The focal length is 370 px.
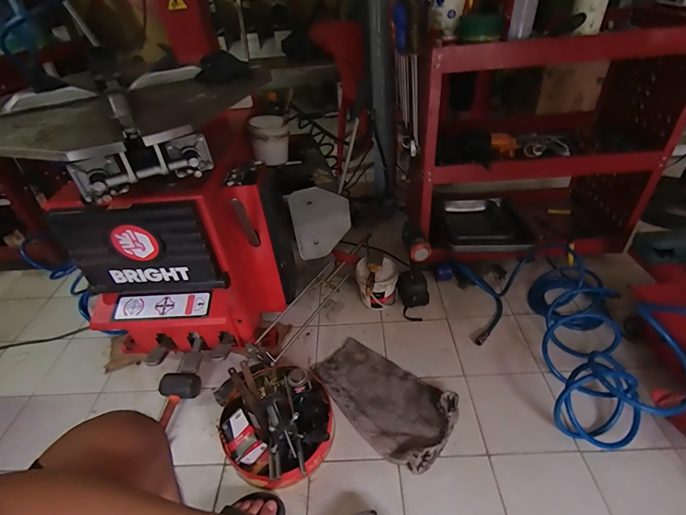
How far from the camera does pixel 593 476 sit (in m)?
0.759

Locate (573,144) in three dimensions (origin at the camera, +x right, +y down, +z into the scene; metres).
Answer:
(0.691, -0.337, 1.101)

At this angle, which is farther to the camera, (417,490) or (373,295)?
(373,295)

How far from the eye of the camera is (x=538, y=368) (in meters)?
0.966

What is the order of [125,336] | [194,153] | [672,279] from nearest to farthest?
[194,153], [672,279], [125,336]

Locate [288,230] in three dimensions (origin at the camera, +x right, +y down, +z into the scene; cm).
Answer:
(-15.7, -8.0, 106.4)

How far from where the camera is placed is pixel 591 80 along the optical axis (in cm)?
155.7

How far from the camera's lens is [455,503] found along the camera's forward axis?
0.748 meters

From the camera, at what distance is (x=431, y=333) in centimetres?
107.6

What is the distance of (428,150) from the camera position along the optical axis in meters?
0.991

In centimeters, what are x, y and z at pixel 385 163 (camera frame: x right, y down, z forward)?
(16.0, -35.3, 137.7)

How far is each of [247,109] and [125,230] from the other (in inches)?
22.97

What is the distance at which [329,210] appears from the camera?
1026 millimetres

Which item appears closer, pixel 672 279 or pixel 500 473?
pixel 500 473

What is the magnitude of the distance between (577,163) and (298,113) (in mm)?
902

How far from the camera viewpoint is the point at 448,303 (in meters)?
1.156

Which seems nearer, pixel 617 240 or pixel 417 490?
pixel 417 490

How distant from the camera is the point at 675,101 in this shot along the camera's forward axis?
3.202 feet

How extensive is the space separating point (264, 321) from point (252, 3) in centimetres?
220.4

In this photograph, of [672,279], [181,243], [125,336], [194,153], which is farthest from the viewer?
[125,336]

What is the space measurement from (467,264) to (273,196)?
677 millimetres

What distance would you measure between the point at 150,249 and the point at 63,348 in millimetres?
610

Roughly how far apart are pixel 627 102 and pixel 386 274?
89.3 cm
